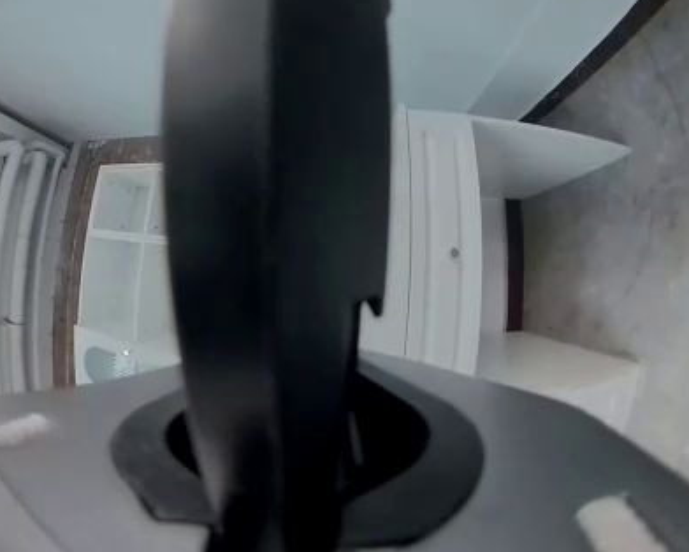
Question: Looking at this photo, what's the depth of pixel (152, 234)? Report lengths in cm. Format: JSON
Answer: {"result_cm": 80.9}

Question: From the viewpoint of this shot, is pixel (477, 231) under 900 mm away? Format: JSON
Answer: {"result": true}

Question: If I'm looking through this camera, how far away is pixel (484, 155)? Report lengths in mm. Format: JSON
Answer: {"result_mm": 644}

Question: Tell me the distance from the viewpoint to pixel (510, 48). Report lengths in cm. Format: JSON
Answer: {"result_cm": 60.6}

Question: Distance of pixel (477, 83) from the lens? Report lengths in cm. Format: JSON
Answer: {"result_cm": 78.6}

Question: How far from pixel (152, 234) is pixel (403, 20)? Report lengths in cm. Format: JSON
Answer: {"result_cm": 110.0}

